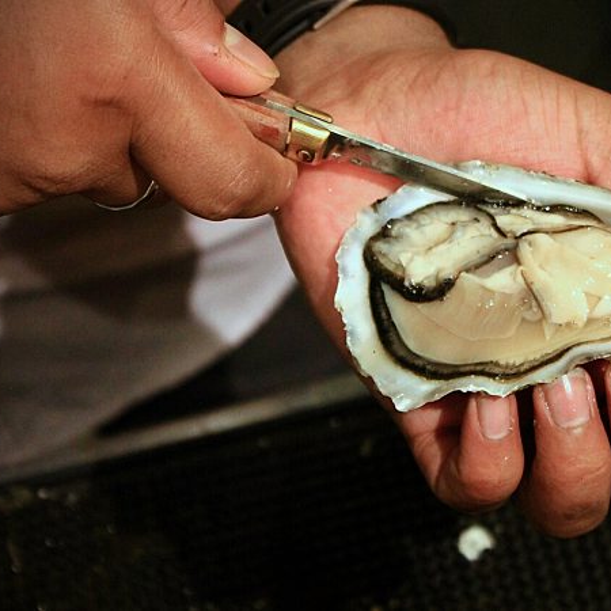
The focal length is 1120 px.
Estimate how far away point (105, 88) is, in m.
0.23
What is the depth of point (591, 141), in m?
0.31
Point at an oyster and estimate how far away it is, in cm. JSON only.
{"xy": [519, 284], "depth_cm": 29.3}
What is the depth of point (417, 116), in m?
0.32
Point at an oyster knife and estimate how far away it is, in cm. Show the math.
Position in the image: (350, 148)
Edge pixels: (228, 99), (522, 200)
Size in the image = sqrt((522 - 228)^2 + (200 - 99)^2) = 311 px
Physical size: about 7.7 cm
Depth = focal length * physical size / size in the image = 1120 * 7.7 / 311 = 27.7 cm
